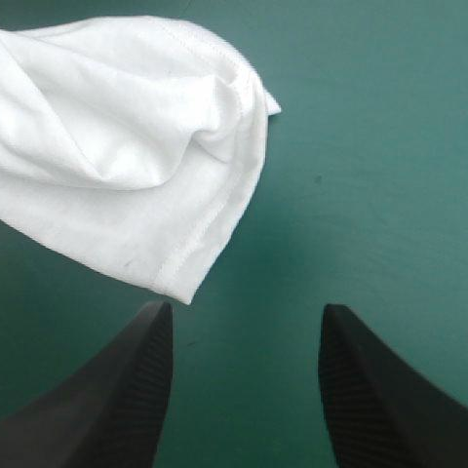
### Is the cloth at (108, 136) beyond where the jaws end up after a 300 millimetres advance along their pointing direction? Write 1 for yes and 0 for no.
0

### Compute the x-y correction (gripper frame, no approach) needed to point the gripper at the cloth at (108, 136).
left: 2.6 inches; up: 1.0 inches

